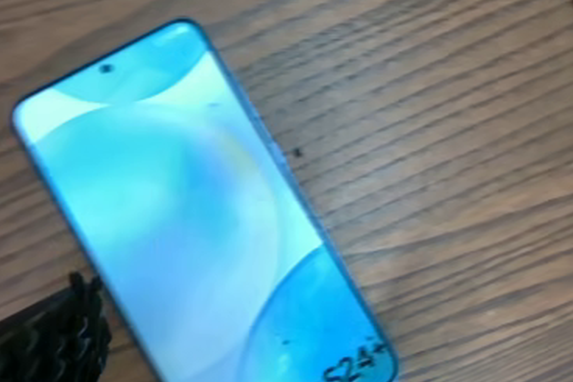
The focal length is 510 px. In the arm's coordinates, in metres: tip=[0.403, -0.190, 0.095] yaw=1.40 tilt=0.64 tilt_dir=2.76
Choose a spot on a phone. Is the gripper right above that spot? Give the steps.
Phone: pixel (159, 162)
Spot straight below the gripper: (307, 266)
Error right in the image ≈ -0.054 m
Error up in the image ≈ 0.036 m
Image right, in the arm's axes = (cos(yaw), sin(yaw)) = (cos(1.40), sin(1.40)) = (0.170, 0.985)
Image up, in the arm's axes = (-sin(yaw), cos(yaw)) = (-0.985, 0.170)
Move = error right * image right + error up * image up = -0.054 * (0.170, 0.985) + 0.036 * (-0.985, 0.170) = (-0.045, -0.047) m
New position = tip + move = (0.403, -0.190) + (-0.045, -0.047) = (0.358, -0.237) m
Length of the move = sqrt((-0.045)^2 + (-0.047)^2) = 0.065 m
Lined up (within 0.02 m)? 0.065 >= 0.02, so no
